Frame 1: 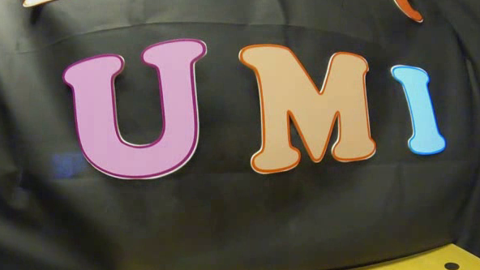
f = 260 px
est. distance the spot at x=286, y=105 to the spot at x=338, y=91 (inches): 5.1
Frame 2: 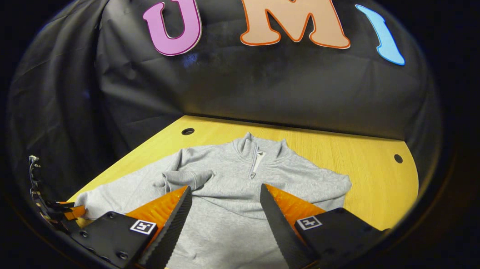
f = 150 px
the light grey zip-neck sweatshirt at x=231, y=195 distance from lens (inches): 11.2
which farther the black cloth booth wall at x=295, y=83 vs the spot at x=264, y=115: spot at x=264, y=115
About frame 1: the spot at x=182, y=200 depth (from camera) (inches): 18.5
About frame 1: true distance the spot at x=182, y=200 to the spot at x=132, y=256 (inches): 7.5
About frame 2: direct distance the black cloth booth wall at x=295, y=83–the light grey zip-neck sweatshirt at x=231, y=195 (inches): 16.3
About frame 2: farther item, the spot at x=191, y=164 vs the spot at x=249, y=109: spot at x=249, y=109
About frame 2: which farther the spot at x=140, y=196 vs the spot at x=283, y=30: spot at x=283, y=30
